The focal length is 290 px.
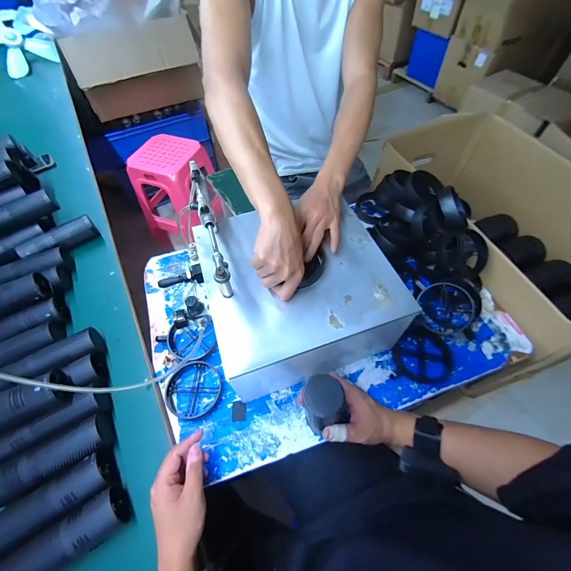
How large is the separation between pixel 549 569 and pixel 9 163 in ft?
3.60

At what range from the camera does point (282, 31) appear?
0.57 metres

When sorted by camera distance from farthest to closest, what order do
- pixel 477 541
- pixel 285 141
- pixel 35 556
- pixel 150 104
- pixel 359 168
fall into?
pixel 150 104 → pixel 359 168 → pixel 285 141 → pixel 35 556 → pixel 477 541

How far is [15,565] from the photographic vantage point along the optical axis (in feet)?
1.18

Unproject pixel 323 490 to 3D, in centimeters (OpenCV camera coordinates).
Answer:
(6.3, 33.9, 47.7)

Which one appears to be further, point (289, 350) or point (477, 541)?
point (289, 350)

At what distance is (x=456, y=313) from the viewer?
59.0 cm

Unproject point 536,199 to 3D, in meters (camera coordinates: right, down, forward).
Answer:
(0.726, -0.249, 0.834)

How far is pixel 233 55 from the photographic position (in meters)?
0.44

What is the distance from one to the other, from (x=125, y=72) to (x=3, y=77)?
1.701 ft

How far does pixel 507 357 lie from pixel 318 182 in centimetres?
48.6

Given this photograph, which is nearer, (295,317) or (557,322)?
(295,317)

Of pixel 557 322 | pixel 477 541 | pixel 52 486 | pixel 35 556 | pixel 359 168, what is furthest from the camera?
pixel 359 168

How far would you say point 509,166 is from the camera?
88.0 cm

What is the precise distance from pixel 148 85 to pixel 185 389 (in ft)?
5.35

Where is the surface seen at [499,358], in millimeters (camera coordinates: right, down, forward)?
(407, 138, 548)

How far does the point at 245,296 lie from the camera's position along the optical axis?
46.0 cm

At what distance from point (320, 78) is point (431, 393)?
71.2 cm

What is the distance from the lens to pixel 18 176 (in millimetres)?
721

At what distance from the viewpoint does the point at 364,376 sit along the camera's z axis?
0.54 metres

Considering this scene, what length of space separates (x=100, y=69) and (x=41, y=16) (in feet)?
0.78

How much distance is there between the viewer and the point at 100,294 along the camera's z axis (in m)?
0.64

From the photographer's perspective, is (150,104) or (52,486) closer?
(52,486)
